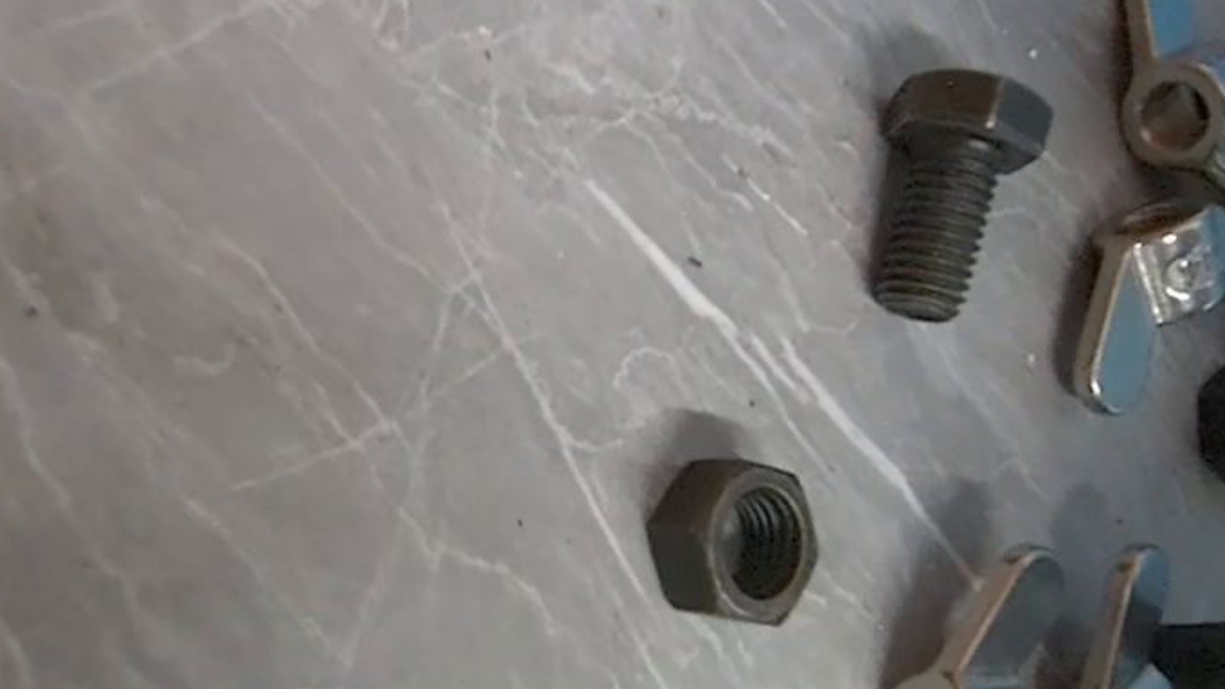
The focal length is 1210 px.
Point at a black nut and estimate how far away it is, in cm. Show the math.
Position in the image: (734, 518)
Edges: (647, 525), (816, 553)
Apparent span = sqrt((816 - 647)^2 + (553 - 525)^2) = 171 px
Physical span: about 2.5 cm
Distance = focal length * physical span / apparent span = 1210 * 2.5 / 171 = 17.7 cm
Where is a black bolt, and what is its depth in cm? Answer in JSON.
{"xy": [961, 121], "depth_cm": 18.2}
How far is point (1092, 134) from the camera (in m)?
0.227
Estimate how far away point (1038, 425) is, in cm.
21.6
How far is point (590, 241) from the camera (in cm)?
17.0
